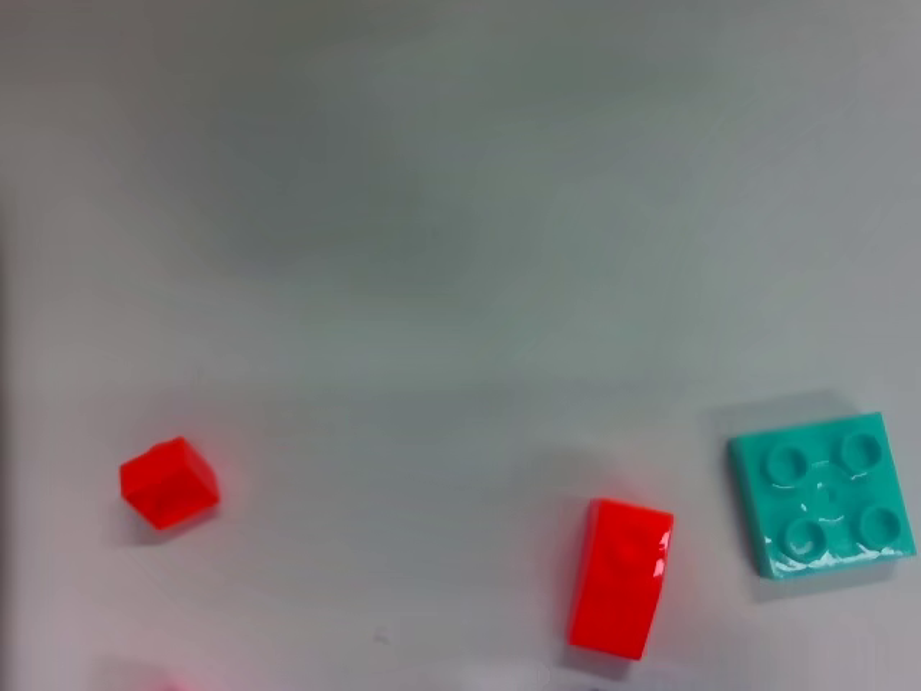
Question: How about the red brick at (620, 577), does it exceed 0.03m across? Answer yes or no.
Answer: No.

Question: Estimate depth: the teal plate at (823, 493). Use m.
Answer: 0.191m.

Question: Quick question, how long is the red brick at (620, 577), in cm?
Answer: 3.3cm.

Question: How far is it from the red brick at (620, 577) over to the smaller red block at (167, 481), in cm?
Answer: 9.9cm.

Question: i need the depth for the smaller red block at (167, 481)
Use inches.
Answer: 7.6in.

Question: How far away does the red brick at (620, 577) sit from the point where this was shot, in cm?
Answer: 18.2cm.

